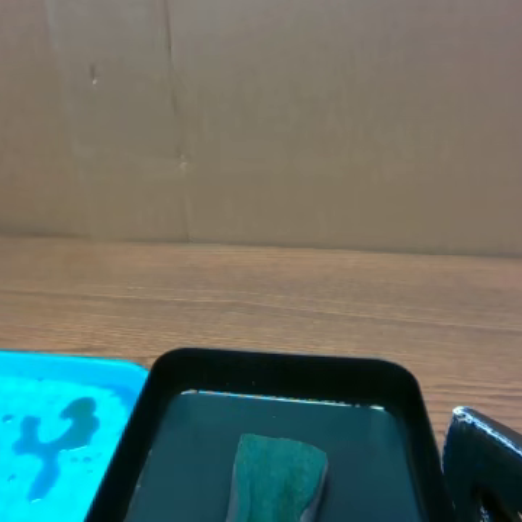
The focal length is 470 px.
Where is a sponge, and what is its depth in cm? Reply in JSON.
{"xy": [280, 464], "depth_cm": 30.0}
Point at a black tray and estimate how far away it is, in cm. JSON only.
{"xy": [338, 403], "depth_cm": 35.1}
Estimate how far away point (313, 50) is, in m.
0.50
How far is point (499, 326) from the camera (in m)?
0.44
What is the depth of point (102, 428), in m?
0.34
